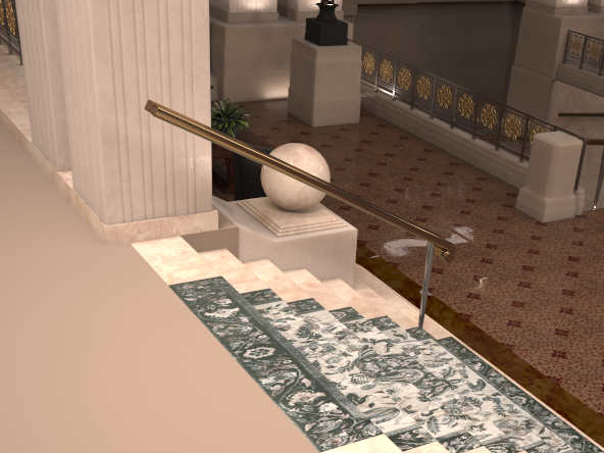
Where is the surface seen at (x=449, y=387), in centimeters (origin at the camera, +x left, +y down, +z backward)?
(-89, 96, -532)

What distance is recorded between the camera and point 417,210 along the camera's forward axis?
9.34 meters

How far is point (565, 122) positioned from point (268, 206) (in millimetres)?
9727

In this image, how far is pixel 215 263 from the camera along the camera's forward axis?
5922 mm

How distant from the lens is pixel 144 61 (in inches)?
217

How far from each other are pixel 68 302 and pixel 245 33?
26.5ft

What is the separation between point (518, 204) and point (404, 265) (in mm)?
2086

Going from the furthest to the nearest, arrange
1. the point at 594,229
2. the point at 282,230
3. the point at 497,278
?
the point at 594,229 > the point at 497,278 > the point at 282,230

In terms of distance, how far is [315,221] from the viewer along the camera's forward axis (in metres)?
6.59

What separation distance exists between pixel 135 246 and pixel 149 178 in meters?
0.43

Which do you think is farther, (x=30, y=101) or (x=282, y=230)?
(x=30, y=101)

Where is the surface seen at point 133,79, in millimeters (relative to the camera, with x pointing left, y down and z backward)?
(962, -829, -5507)

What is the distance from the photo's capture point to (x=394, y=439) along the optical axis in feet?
13.6

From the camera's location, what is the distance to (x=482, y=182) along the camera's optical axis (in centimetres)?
1029

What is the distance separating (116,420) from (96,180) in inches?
83.7

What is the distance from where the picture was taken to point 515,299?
7.52 meters

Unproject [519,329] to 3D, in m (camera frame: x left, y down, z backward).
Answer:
(-1.73, 0.80, -7.02)

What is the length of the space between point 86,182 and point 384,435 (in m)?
2.91

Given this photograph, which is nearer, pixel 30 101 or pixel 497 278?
pixel 30 101

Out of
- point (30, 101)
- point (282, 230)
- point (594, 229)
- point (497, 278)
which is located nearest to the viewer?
point (282, 230)

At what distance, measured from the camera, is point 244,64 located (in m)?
12.7

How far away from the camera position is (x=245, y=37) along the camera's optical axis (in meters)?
12.5

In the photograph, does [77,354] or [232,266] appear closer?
[77,354]
